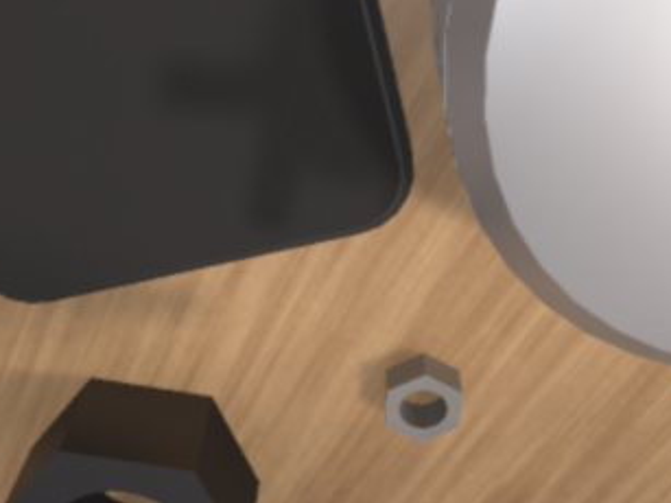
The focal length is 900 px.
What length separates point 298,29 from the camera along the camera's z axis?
0.402ft

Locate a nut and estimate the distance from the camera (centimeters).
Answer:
[140, 458], 14.5 centimeters

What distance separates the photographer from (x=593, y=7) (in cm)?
9.3

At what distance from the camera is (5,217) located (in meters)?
0.137

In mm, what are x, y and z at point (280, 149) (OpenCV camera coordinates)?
(-8, -14, 131)

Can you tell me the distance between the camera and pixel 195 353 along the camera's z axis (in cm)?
15.8

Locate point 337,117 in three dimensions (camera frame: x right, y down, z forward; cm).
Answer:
(0.0, -1.9, 12.8)

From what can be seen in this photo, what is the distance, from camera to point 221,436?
0.160 metres

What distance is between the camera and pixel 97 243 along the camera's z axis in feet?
0.456

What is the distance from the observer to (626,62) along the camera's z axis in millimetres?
96

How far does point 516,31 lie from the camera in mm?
95
